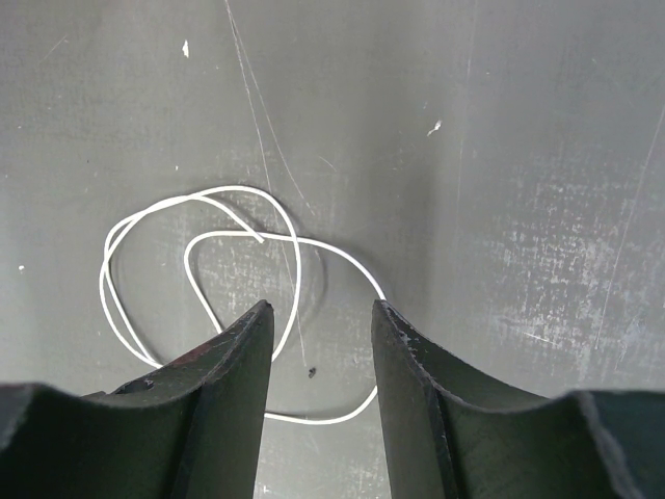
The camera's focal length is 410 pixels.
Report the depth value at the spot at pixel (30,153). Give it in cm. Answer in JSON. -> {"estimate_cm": 21.3}
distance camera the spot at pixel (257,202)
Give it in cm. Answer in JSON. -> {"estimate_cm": 18.4}
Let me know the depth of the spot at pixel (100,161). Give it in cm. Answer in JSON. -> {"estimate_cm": 20.2}
